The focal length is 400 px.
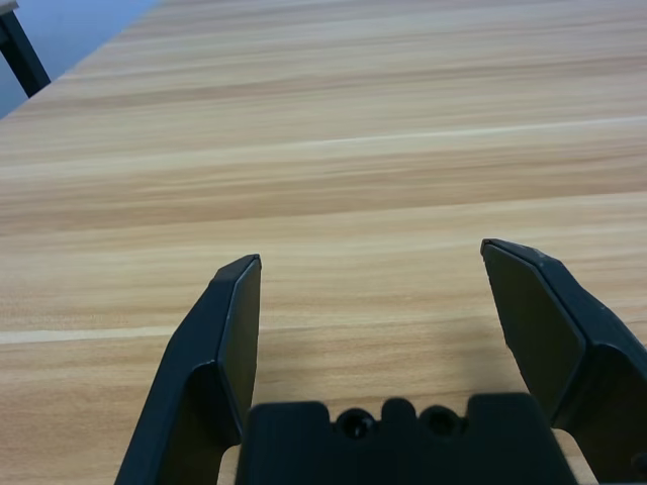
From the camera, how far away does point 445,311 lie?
0.553 ft

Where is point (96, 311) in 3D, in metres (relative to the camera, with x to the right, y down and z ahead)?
(-0.106, 0.031, 0.185)

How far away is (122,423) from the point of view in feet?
0.47

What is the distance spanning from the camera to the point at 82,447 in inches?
5.48

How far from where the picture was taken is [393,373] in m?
0.15

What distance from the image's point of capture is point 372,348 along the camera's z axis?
159mm

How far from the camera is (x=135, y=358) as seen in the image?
6.47 inches

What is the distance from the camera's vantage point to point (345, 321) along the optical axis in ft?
0.56

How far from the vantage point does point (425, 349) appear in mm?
156

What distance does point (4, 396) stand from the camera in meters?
0.16
